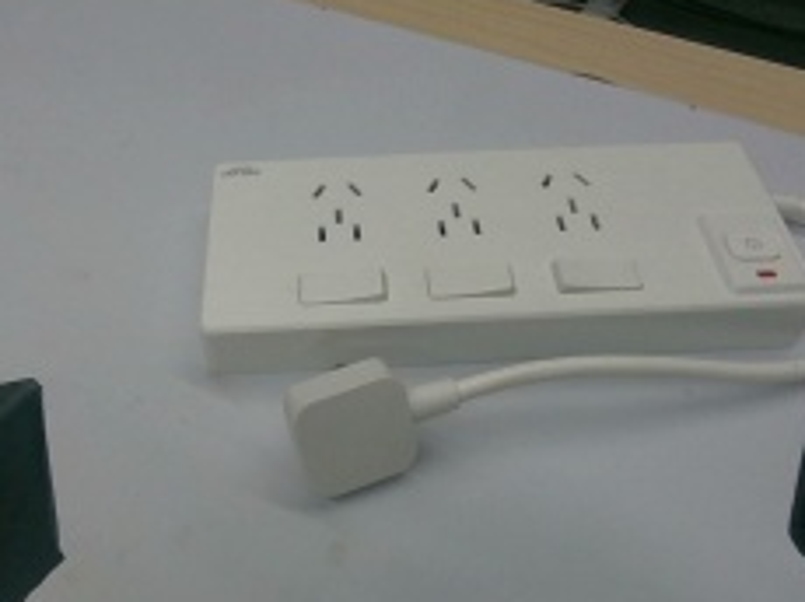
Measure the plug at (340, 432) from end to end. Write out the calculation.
Actual span ≈ 3.6 cm
Edge pixels: (300, 447), (412, 406)
Span in pixels = √((412 − 300)² + (447 − 406)²) = 119 px
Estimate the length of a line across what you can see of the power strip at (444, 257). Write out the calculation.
Actual span ≈ 20.8 cm
Edge pixels: (208, 268), (792, 243)
Span in pixels = √((792 − 208)² + (268 − 243)²) = 585 px
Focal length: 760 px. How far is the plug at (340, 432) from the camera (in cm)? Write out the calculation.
Distance from the camera = focal length × actual span ÷ span in pixels = 760 × 3.6 ÷ 119 = 23.0 cm
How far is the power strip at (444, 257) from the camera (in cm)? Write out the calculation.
Distance from the camera = focal length × actual span ÷ span in pixels = 760 × 20.8 ÷ 585 = 27.0 cm
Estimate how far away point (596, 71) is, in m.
0.42
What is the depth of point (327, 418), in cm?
22.4
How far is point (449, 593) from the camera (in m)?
0.22
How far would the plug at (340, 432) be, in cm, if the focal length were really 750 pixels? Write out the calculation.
Distance from the camera = focal length × actual span ÷ span in pixels = 750 × 3.6 ÷ 119 = 22.7 cm
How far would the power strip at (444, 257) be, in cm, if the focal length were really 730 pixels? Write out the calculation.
Distance from the camera = focal length × actual span ÷ span in pixels = 730 × 20.8 ÷ 585 = 26.0 cm
